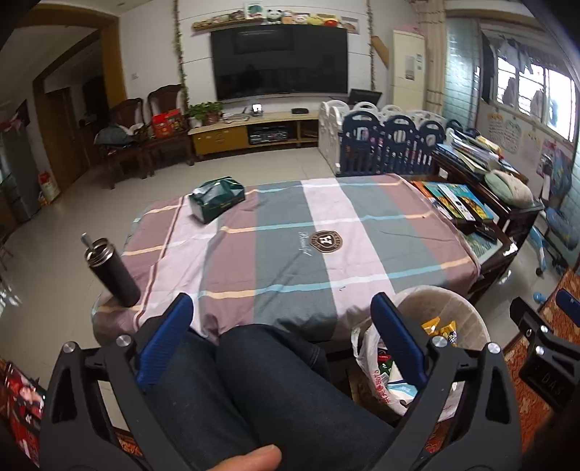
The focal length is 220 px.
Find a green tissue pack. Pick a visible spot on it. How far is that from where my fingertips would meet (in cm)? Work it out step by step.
Where the fingertips would meet: at (280, 291), depth ≈ 13.1 cm
Green tissue pack: at (218, 195), depth ≈ 63.3 cm
Ahead = object depth - fingertip depth = 63.3 - 13.1 = 50.2 cm
Right of the fingertips ≈ -18.3 cm
Down from the fingertips ≈ -14.6 cm
Total distance = sqrt(ahead^2 + right^2 + down^2) = sqrt(50.2^2 + (-18.3)^2 + (-14.6)^2) = 55.4 cm
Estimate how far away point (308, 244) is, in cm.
53.5
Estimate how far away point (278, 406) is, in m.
0.207
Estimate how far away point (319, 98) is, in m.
2.501
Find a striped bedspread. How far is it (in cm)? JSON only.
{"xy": [248, 267], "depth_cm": 49.1}
